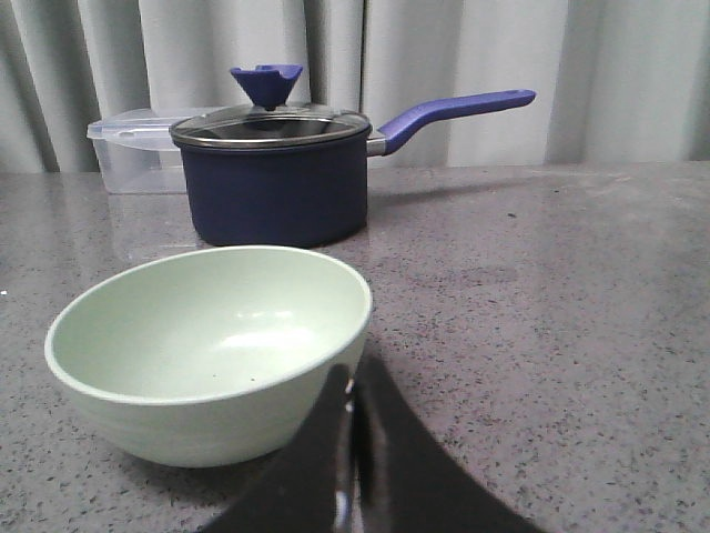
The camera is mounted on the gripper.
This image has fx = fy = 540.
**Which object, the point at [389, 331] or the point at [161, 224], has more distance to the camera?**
The point at [161, 224], it's more distant.

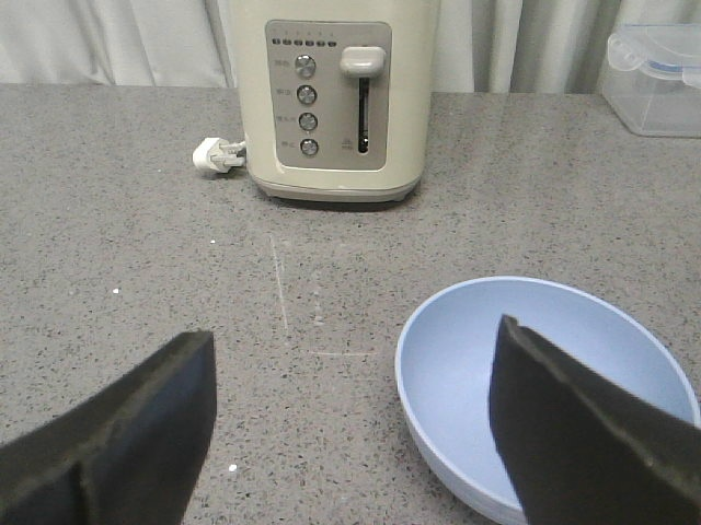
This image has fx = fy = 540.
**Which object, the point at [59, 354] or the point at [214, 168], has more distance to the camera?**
The point at [214, 168], it's more distant.

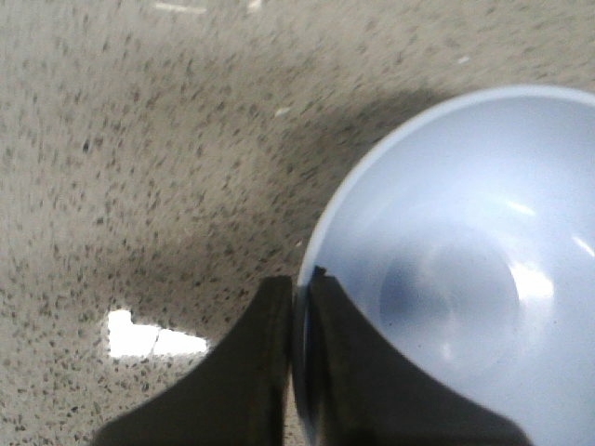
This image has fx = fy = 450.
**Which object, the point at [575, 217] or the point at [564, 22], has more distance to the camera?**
The point at [564, 22], it's more distant.

